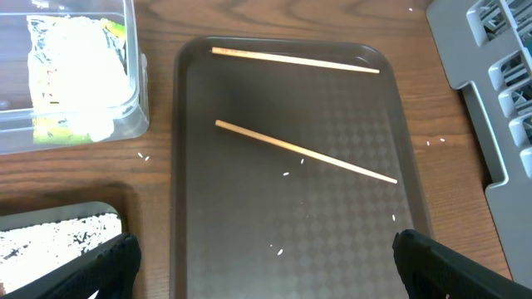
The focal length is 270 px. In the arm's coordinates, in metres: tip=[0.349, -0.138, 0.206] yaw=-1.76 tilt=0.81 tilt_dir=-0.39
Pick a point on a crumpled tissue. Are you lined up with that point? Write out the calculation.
Crumpled tissue: pixel (75, 75)
Spot straight below the gripper: (227, 243)
Error right in the image ≈ -0.155 m
Error up in the image ≈ 0.148 m
Image right, in the arm's axes = (cos(yaw), sin(yaw)) = (cos(-1.76), sin(-1.76)) = (-0.188, -0.982)
Image up, in the arm's axes = (-sin(yaw), cos(yaw)) = (0.982, -0.188)
Move = error right × image right + error up × image up = -0.155 × (-0.188, -0.982) + 0.148 × (0.982, -0.188) = (0.174, 0.124) m
Target = tip + move = (0.349, -0.138) + (0.174, 0.124) = (0.523, -0.014) m
Distance to move = √(0.174² + 0.124²) = 0.214 m
Lined up (within 0.02 m)? 0.214 ≥ 0.02, so no
